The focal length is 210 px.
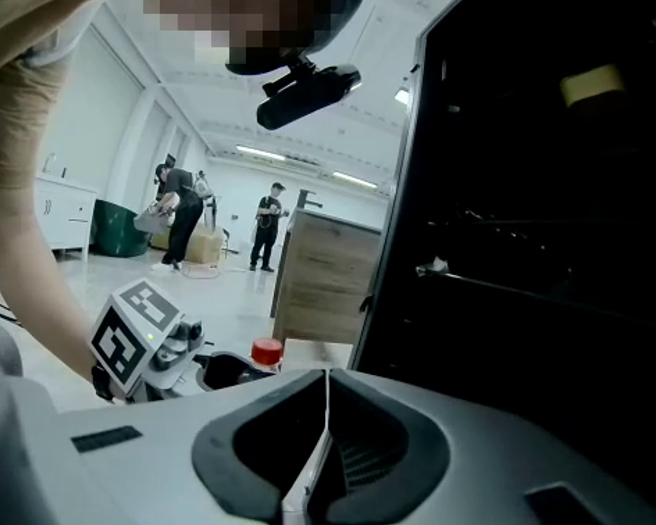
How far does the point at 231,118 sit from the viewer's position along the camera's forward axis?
11.209ft

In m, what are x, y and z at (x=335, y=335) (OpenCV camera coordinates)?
(0.030, 0.294, 0.813)

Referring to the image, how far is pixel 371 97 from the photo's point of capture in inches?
94.53

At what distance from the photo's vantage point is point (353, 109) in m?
2.726

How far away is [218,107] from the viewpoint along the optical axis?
9.992 ft

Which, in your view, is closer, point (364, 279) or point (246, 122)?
point (364, 279)

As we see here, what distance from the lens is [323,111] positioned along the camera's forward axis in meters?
2.721

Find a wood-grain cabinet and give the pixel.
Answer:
[325, 278]

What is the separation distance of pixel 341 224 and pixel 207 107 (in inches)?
164.87

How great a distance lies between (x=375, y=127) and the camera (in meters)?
2.847

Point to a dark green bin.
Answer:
(116, 228)

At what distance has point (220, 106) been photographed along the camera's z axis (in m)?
2.989

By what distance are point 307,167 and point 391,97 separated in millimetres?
2361

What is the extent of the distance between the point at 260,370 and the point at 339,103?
351.3 cm

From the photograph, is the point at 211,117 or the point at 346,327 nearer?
the point at 346,327

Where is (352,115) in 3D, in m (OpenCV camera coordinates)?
(0.351, -2.208, 2.765)

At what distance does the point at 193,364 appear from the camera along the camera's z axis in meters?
0.187

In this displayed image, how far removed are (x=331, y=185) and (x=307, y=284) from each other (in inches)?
155.47
